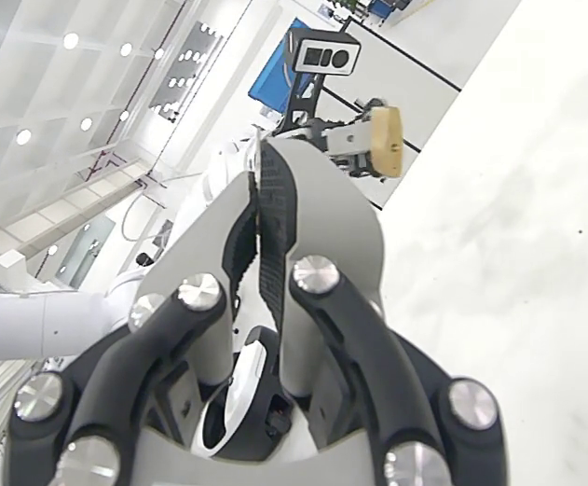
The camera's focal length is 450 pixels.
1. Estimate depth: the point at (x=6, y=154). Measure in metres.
4.60m
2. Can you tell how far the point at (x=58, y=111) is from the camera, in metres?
5.03m
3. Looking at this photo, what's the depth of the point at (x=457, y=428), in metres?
0.07m
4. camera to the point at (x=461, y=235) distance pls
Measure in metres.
0.49m
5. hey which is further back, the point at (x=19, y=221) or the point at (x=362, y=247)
the point at (x=19, y=221)
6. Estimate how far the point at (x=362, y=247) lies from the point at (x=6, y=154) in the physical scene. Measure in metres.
5.65m
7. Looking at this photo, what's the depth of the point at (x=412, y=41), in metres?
5.24m
